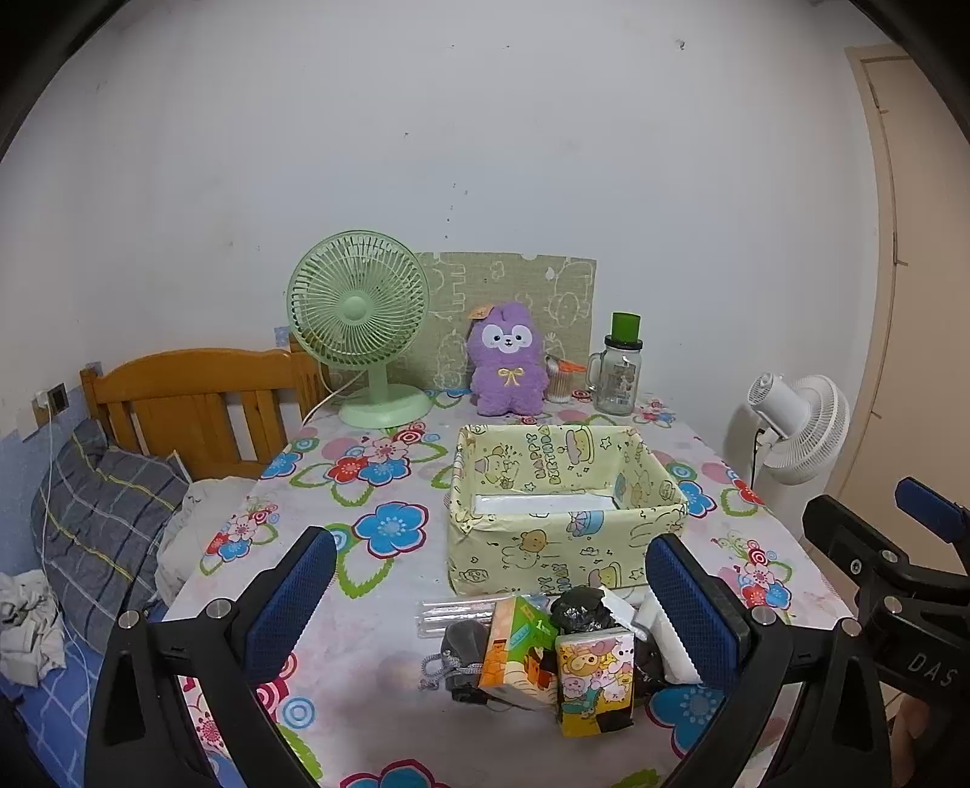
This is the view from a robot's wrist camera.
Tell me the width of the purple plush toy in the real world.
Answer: 13.9 cm
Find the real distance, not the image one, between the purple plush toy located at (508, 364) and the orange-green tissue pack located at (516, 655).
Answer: 51.2 cm
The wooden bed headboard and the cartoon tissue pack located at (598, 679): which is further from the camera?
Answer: the wooden bed headboard
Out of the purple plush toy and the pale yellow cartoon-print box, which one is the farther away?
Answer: the purple plush toy
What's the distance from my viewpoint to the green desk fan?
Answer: 50.2 cm
